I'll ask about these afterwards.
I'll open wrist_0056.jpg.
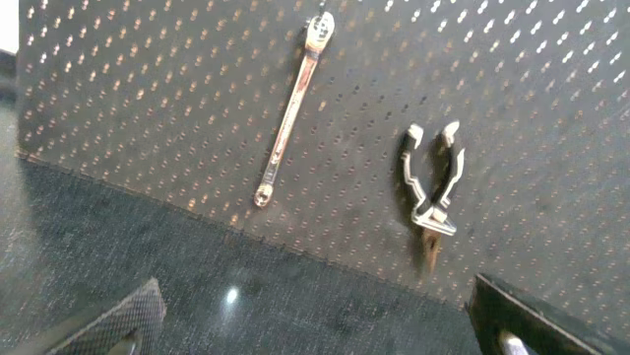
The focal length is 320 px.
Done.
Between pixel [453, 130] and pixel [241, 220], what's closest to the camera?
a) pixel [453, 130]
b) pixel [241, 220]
a)
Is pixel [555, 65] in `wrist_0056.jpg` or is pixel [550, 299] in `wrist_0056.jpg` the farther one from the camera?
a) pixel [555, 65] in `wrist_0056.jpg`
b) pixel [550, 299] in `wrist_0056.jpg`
b)
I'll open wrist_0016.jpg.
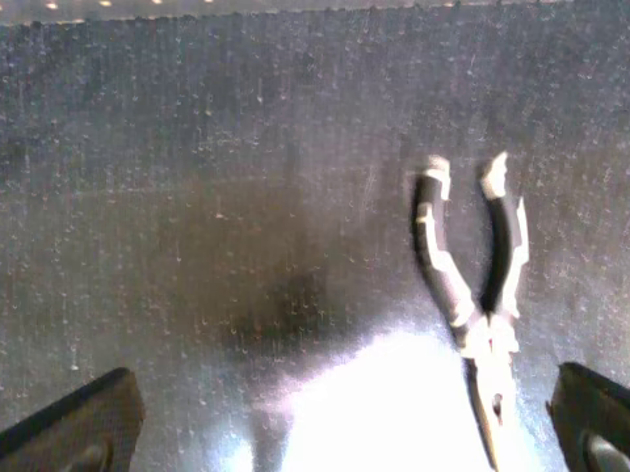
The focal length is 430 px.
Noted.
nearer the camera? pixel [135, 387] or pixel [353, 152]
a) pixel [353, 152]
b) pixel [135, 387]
b)
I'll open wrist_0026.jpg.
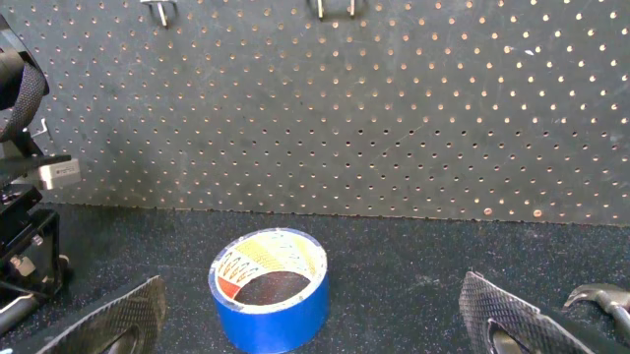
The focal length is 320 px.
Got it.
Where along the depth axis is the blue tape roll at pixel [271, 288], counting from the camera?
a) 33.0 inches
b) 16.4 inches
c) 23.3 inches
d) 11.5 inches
d)
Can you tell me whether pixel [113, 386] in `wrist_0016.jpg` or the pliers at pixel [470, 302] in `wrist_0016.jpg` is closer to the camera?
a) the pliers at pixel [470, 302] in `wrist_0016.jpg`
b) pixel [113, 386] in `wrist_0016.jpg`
b)
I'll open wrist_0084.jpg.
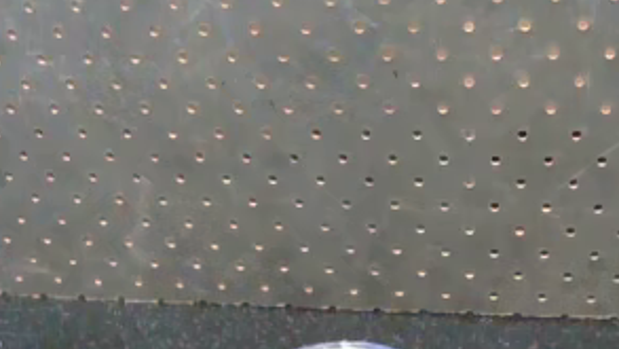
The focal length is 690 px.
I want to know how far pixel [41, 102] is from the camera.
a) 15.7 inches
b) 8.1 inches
a)
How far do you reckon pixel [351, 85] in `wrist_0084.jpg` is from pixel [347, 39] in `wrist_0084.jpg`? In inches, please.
0.9 inches
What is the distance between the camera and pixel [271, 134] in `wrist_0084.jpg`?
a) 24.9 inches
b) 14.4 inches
b)
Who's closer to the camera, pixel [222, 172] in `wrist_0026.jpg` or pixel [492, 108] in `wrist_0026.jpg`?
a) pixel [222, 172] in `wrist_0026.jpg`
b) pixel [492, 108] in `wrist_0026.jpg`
b)
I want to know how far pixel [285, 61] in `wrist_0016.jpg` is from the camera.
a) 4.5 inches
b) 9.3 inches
b)
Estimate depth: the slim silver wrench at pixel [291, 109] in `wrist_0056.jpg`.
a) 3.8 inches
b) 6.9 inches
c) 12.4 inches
c)
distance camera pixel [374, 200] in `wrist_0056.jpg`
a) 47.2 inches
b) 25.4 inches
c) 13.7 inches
c)
